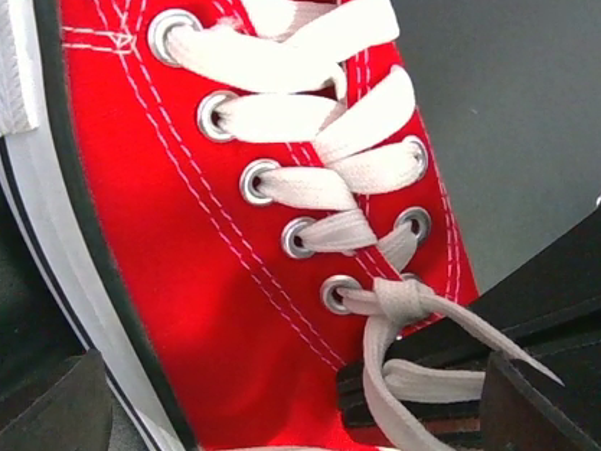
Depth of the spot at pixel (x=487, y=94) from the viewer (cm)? 24.2 cm.
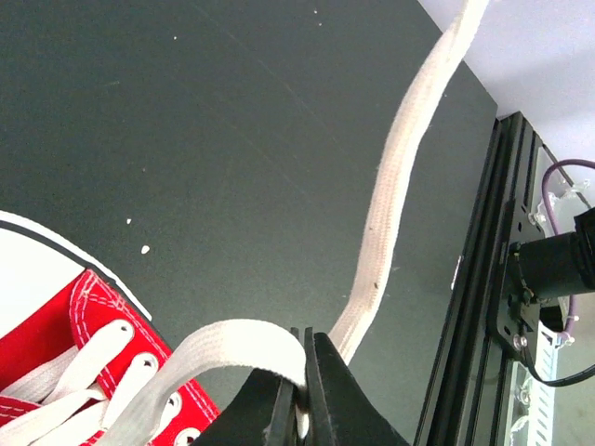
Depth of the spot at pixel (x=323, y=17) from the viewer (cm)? 35.4 cm.
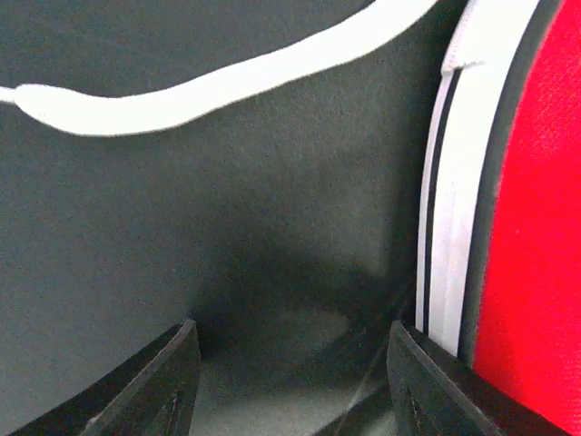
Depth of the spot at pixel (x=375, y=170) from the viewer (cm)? 9.4 cm.
